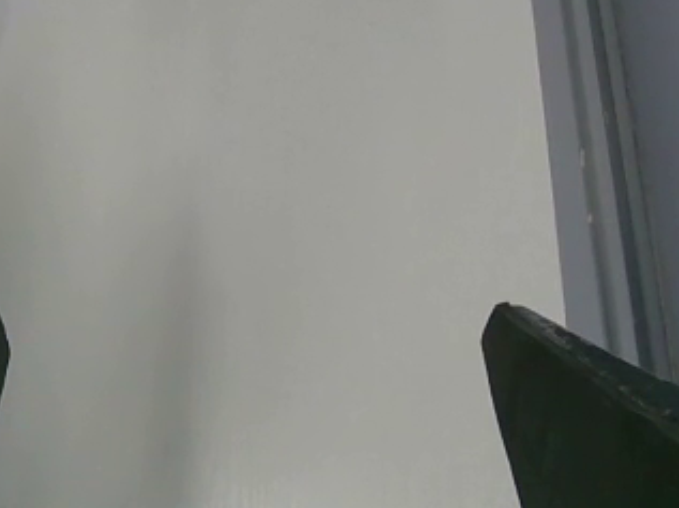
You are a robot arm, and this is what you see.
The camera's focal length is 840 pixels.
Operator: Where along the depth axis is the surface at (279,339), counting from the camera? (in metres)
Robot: Roughly 0.378 m
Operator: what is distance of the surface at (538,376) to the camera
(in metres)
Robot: Roughly 0.129 m
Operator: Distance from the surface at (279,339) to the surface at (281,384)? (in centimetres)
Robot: Roughly 2.0 cm
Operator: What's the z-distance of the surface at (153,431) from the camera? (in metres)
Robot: Roughly 0.350 m
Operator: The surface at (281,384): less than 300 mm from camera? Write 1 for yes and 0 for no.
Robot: 0
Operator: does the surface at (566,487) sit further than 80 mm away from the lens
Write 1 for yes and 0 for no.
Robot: 1
